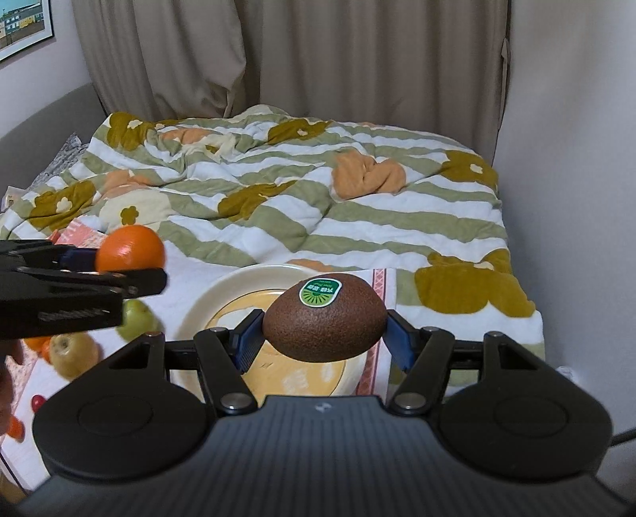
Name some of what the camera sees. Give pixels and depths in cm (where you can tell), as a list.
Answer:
- striped flowered quilt [298,191]: 75.6 cm
- green sticker [320,292]: 12.5 cm
- wall [576,199]

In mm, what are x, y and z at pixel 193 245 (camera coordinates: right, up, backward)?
(-321, -3, -699)

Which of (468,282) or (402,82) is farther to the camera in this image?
(402,82)

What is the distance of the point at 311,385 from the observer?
0.882 feet

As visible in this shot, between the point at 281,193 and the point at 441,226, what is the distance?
1.365 feet

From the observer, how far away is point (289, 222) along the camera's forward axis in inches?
27.18

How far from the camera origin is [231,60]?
3.445 feet

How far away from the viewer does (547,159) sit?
650 mm

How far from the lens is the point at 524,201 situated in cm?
81.4

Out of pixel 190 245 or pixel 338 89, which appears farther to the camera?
pixel 338 89

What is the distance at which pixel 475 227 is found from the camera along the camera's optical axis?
0.67m

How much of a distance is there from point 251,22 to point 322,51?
0.35 meters

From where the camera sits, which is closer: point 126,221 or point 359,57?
point 126,221

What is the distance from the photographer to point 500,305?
16.07 inches

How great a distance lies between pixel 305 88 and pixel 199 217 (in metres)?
0.85

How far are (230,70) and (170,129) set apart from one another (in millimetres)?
361

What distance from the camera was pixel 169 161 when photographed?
0.95 m

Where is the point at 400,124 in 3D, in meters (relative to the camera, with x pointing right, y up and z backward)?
(0.364, 0.554, -1.252)
